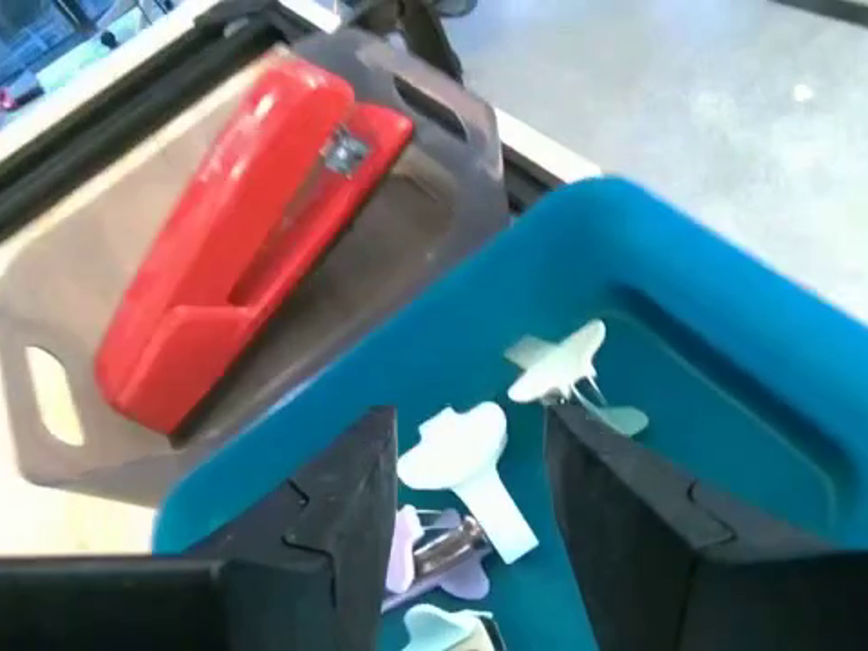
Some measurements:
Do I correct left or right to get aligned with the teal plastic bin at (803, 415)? right
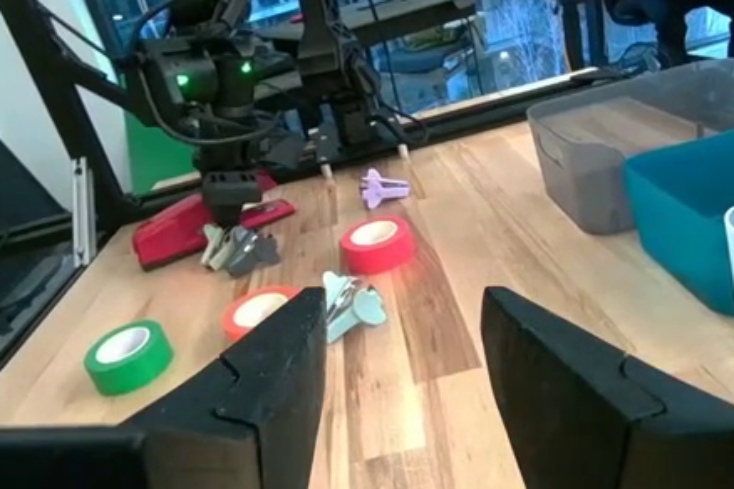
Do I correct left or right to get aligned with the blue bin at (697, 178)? right
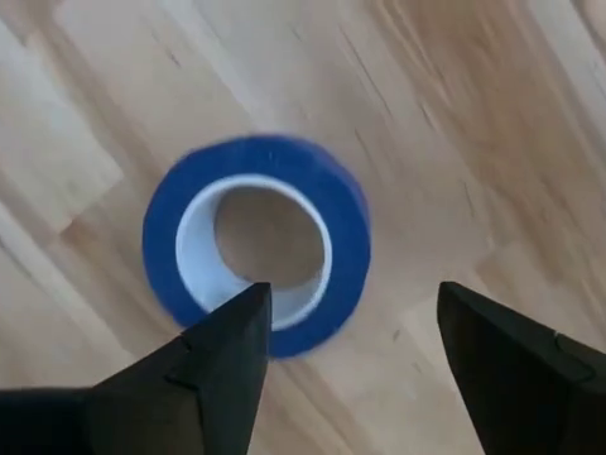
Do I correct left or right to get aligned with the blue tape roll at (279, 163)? left
